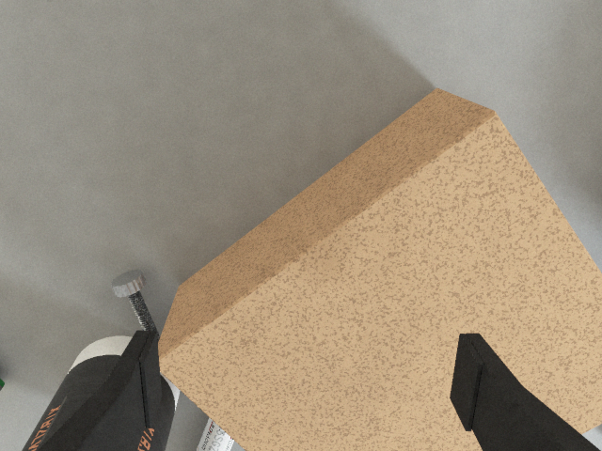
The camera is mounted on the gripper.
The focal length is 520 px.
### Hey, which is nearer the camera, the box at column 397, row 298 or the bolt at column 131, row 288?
The box.

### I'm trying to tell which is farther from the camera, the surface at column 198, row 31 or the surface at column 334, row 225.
The surface at column 198, row 31.

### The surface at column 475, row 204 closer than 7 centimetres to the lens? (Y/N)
N.

